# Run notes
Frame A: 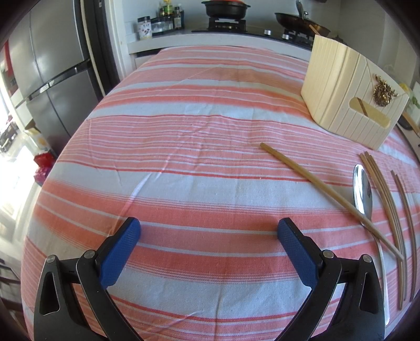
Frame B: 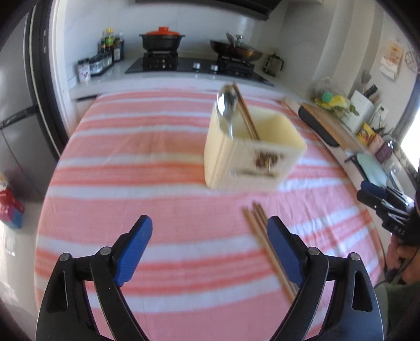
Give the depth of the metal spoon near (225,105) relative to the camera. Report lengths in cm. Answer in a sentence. Relative to the camera, the metal spoon near (225,105) sits at a depth of 28.0 centimeters.
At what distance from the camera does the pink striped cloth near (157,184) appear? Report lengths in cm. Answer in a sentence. The pink striped cloth near (157,184) is at a depth of 28.9 centimeters.
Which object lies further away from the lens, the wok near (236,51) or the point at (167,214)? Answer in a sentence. Measured from the camera, the farther of the wok near (236,51) and the point at (167,214) is the wok near (236,51).
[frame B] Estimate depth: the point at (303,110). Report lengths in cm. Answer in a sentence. From where the picture was taken, the point at (303,110) is about 60.6 centimeters away.
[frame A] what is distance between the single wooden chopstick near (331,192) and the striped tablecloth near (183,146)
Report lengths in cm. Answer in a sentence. The real-world distance between the single wooden chopstick near (331,192) and the striped tablecloth near (183,146) is approximately 14.8 centimeters.
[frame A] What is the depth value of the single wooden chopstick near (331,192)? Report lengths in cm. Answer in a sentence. The single wooden chopstick near (331,192) lies at roughly 11.9 centimeters from the camera.
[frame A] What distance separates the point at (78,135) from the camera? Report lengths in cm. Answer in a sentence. The point at (78,135) has a depth from the camera of 16.9 centimeters.
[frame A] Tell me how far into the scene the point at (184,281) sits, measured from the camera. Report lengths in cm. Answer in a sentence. The depth of the point at (184,281) is 8.5 centimeters.
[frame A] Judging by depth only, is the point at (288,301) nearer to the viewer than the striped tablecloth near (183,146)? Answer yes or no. yes
